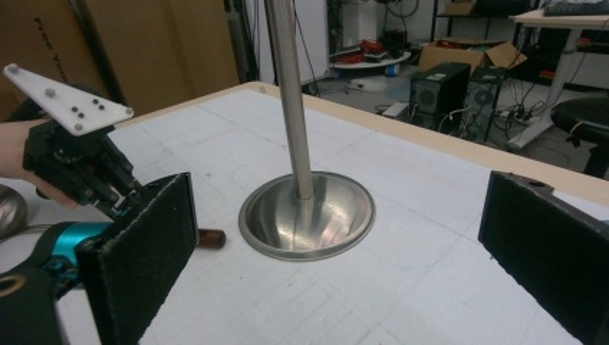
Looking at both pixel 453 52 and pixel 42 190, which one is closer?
pixel 42 190

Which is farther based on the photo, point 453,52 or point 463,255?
point 453,52

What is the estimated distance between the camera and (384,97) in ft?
8.07

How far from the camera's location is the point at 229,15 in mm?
2112

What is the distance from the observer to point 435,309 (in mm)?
229

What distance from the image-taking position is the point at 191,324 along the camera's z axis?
0.24 meters

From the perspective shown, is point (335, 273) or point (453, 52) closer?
point (335, 273)

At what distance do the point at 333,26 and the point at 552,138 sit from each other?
2.19m

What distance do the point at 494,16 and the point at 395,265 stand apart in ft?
9.65

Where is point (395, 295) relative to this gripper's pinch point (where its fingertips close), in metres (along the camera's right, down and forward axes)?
(0.062, 0.089, 0.130)

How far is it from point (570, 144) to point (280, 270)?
6.429 ft

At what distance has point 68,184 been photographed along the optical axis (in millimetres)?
292

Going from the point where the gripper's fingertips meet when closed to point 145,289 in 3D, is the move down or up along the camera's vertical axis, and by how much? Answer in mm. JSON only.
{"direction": "down", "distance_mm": 20}

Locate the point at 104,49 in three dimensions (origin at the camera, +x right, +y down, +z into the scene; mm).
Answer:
(-1045, -640, 1620)

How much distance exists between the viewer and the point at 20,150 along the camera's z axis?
0.30 metres

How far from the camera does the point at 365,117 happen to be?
56.1cm

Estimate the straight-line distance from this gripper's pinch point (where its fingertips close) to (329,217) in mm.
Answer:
209

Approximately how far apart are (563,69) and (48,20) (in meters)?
2.45

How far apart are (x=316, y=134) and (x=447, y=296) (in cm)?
32.1

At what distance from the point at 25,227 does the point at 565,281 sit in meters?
0.48

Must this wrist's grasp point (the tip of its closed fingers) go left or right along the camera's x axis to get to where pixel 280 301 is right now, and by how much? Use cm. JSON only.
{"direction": "left", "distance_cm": 2.7}

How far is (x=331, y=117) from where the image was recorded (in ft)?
1.83

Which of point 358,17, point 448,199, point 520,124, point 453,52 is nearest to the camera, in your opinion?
point 448,199

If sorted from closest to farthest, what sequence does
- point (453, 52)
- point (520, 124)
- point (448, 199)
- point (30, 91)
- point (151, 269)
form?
point (151, 269) → point (30, 91) → point (448, 199) → point (520, 124) → point (453, 52)

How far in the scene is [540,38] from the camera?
6.829 ft

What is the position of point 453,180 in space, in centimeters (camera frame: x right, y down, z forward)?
(17.3, 1.0, 36.2)

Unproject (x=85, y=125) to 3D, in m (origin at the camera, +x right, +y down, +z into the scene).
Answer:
(-0.188, -0.040, 0.266)
